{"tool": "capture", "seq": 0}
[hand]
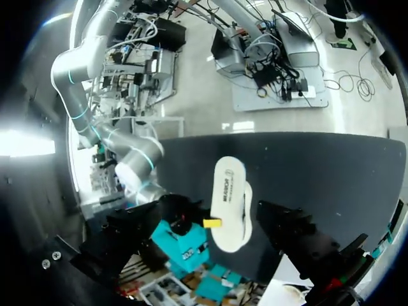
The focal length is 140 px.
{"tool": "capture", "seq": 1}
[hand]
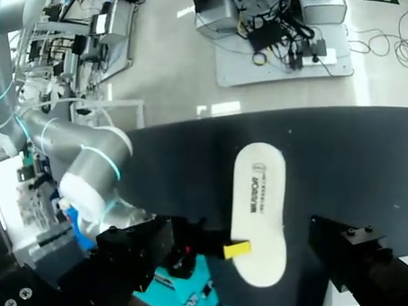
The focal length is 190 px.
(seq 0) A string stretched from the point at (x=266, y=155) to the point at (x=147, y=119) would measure 133.5 cm.
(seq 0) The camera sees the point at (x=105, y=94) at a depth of 243.3 cm.
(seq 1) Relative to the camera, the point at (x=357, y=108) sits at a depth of 26.4 cm.
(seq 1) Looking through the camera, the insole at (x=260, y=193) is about 23.4 cm away.
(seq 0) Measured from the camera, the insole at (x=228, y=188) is 25.9 cm away.
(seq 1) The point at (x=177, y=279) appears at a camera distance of 42.9 cm.
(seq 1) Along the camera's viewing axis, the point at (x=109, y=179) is 31.7 cm out.
